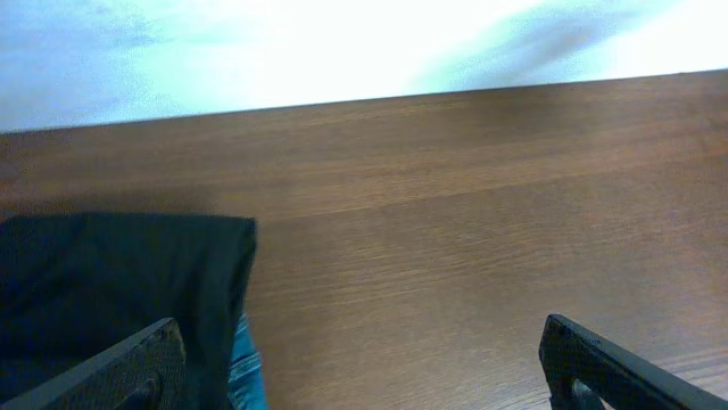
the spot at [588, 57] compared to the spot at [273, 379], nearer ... The spot at [273, 379]
